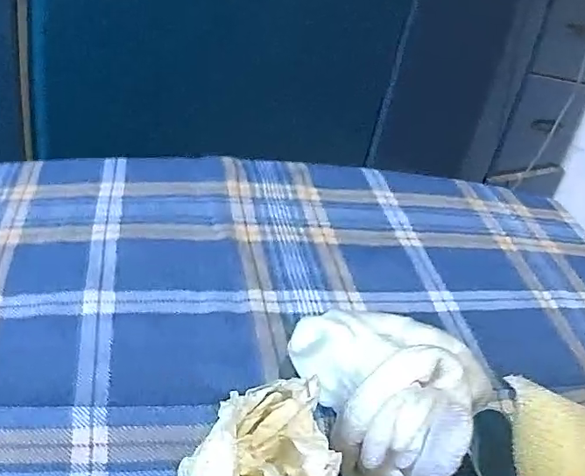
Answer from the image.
(1) Compute the depth of the white scrunched tissue seen at (391, 395) in camera coordinates.
Solution: 5.3 inches
(2) Tell me the distance from the viewpoint to point (66, 370).
Solution: 6.8 inches
(3) Quick one: point (483, 74) nearer the lens than point (70, 416)? True or false?
Solution: false
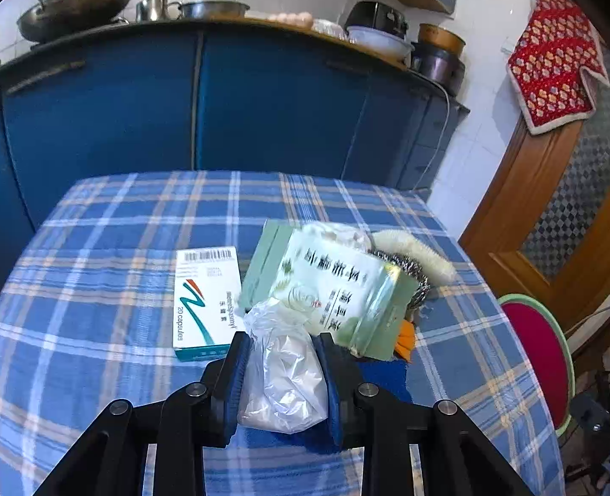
(4) Compute the depth of the white roll seen at (414, 253) in camera coordinates.
Solution: 7.8 inches
(5) Tell me the distance from the viewpoint to the white capsule box seen at (205, 300).
Solution: 6.5 inches
(6) Quick one: point (127, 408) nearer the lens than the orange scrap seen at (406, 338)? True or false?
Solution: true
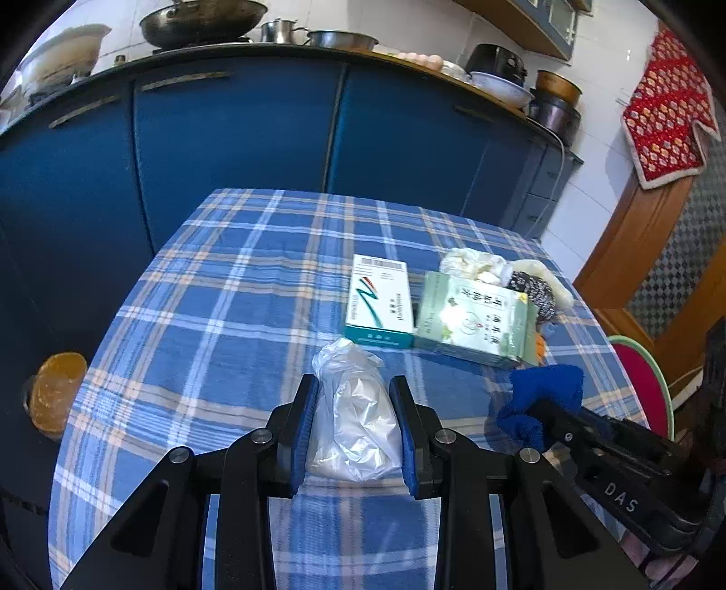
(7) Compute the depth of the blue-and-white checked tablecloth seen at (218, 317) in camera coordinates.
Solution: 7.9 inches
(8) Tell me the distance from the viewpoint to point (380, 510).
Solution: 4.9 inches
(9) Quick one: point (529, 98) nearer the lens than point (181, 168)? True or false?
Solution: false
